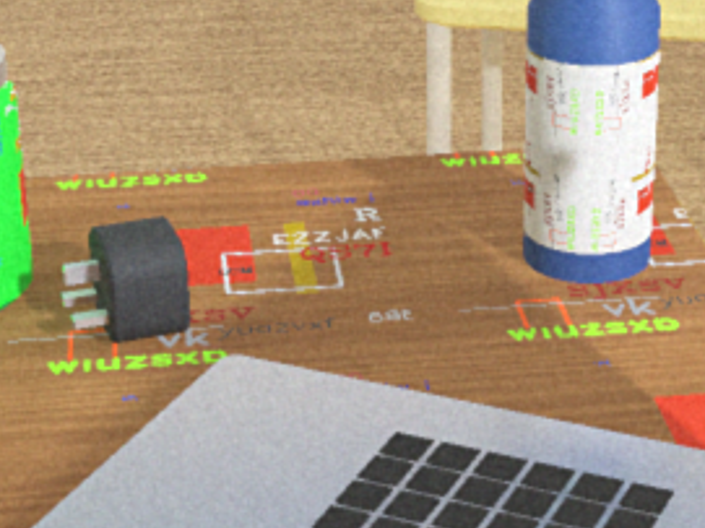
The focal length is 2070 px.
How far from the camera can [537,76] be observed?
35.85 inches

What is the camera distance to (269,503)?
29.60 inches

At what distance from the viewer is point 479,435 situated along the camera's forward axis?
0.792 metres

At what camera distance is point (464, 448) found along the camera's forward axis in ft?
2.564

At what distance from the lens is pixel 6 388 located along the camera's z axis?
2.820ft

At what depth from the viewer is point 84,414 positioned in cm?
83.8

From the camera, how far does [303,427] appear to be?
0.801m

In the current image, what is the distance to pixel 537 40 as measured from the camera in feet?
2.966
